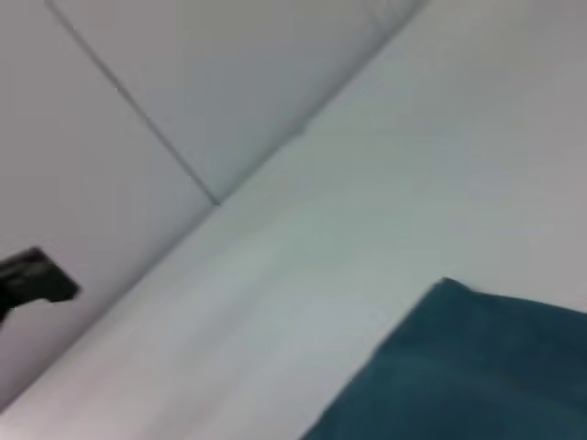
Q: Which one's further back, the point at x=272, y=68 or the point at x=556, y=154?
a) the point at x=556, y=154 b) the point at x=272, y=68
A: b) the point at x=272, y=68
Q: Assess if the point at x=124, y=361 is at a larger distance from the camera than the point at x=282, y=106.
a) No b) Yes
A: a) No
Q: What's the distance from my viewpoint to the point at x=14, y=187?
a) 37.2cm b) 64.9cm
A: b) 64.9cm
